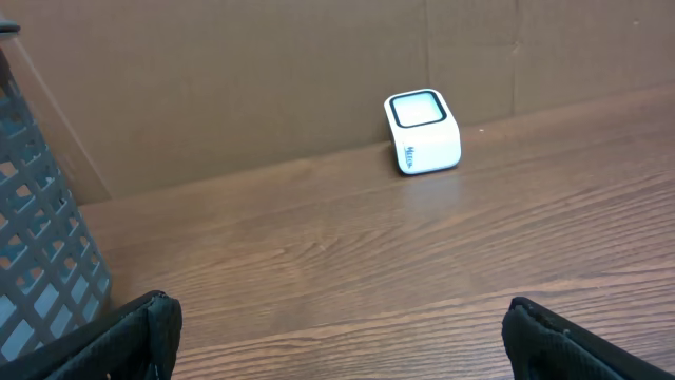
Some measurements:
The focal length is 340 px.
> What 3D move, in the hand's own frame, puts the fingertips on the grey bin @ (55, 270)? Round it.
Using the gripper's own axes, the move from the fingertips to the grey bin @ (55, 270) is 0.23m to the left, 0.10m down and 0.14m forward.
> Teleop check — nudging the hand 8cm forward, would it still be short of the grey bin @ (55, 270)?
Yes.
